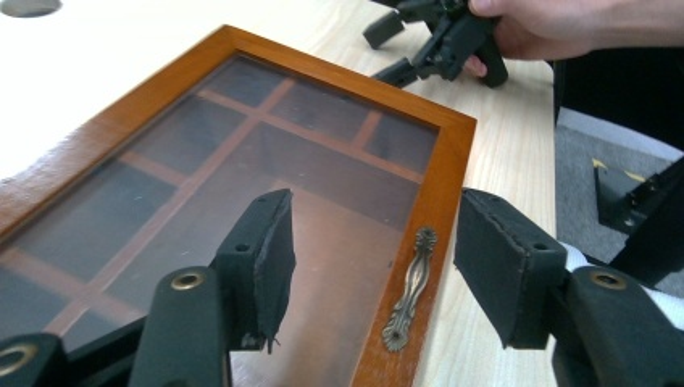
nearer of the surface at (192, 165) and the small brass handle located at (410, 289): The small brass handle located at (410, 289).
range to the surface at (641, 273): 0.46 m.
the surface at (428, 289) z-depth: 0.16 m.
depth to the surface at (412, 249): 0.17 m.
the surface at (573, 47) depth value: 0.33 m.
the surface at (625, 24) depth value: 0.30 m.
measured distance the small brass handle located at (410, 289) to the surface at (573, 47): 0.31 m.
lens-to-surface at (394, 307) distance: 0.15 m.
